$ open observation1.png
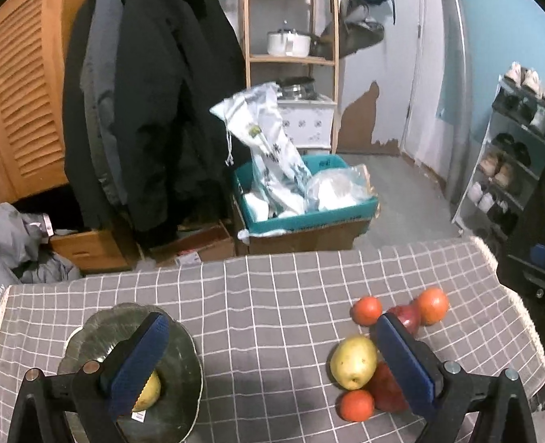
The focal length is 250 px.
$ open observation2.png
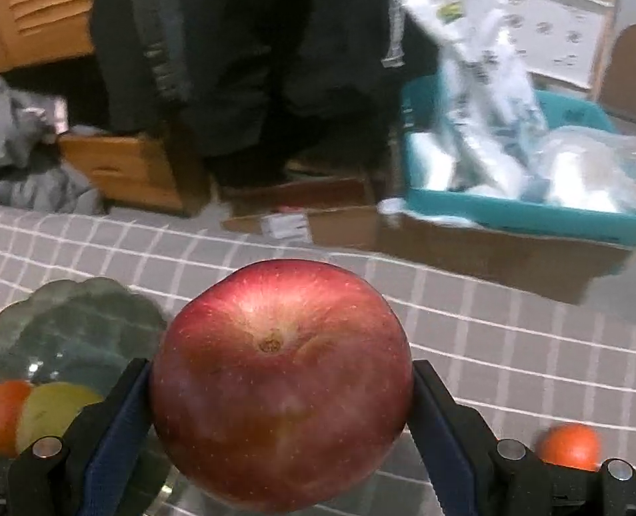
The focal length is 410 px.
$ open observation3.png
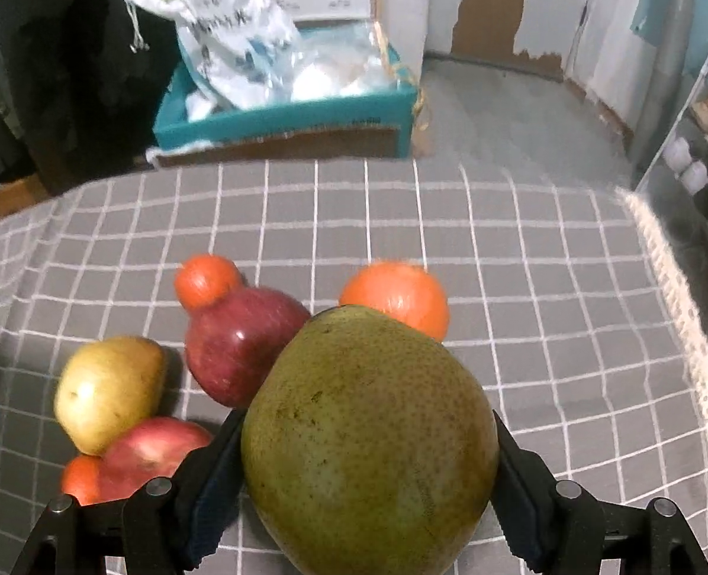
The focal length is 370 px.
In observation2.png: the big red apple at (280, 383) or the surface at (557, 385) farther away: the surface at (557, 385)
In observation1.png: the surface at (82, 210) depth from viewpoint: 55 cm
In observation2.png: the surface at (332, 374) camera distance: 9 cm
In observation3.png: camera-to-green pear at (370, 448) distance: 7 cm
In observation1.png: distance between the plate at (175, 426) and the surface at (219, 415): 6 cm
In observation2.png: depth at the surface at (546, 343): 29 cm
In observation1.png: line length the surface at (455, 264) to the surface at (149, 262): 100 cm
